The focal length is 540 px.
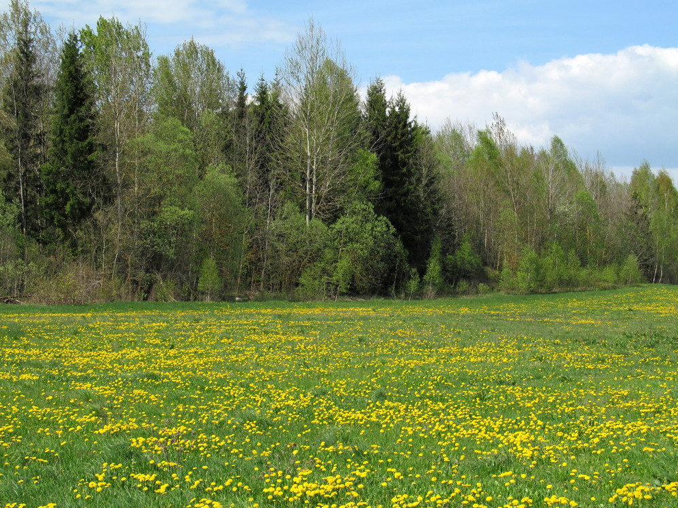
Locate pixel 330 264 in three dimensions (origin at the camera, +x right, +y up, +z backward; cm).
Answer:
(-73, -90, -4663)

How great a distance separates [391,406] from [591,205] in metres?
72.8

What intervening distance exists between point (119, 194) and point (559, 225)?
55761 mm

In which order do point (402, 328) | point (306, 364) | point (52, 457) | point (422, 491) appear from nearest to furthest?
point (422, 491), point (52, 457), point (306, 364), point (402, 328)

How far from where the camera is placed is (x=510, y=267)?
6296 centimetres

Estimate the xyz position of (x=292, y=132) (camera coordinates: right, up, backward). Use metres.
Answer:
(-4.46, 11.55, -51.63)

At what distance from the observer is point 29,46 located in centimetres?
4107

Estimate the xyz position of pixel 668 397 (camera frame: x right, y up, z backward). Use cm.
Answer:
(707, -307, -1170)

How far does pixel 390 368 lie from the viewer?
51.6 ft

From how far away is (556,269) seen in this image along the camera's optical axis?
61.8 meters

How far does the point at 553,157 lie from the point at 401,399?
75686 mm

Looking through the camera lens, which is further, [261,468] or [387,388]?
[387,388]

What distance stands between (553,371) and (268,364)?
27.0 feet

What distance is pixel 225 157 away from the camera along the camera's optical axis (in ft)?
165

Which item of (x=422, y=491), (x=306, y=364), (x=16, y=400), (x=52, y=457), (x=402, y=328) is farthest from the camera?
(x=402, y=328)

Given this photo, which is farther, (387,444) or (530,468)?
(387,444)

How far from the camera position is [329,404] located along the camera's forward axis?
1136 cm

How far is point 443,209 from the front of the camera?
2360 inches

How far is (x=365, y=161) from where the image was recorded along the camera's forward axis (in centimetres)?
5144

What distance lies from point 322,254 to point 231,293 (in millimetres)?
8378

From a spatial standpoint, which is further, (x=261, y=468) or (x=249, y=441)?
(x=249, y=441)

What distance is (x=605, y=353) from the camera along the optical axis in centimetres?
1844

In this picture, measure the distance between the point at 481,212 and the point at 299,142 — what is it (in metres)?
30.5
